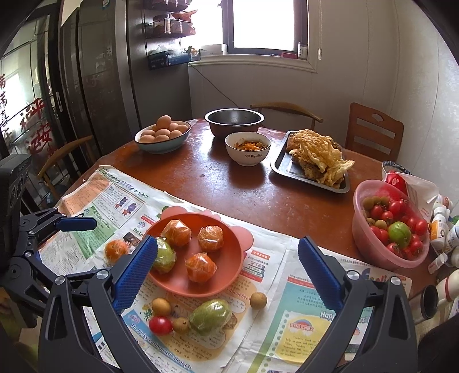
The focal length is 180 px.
### Does the white bowl at <247, 158> surpass 20 cm in width?
No

### Roughly how far is the orange plate at <228, 258> from the green fruit at <212, 314> in the actual scene (cm)?
9.5 cm

### What's the distance to the orange plate at <228, 258> from the camera position (cm)?
24.3 cm

### Depth to the white bowl at <247, 158>, please. Report lengths in cm.
39.9 cm

